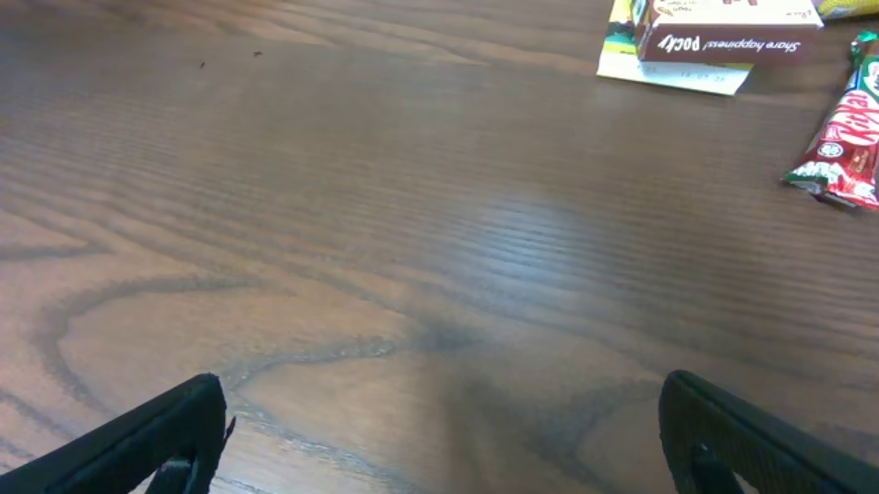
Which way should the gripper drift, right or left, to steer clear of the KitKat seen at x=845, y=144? Left.
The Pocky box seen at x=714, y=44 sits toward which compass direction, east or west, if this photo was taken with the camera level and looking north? East.
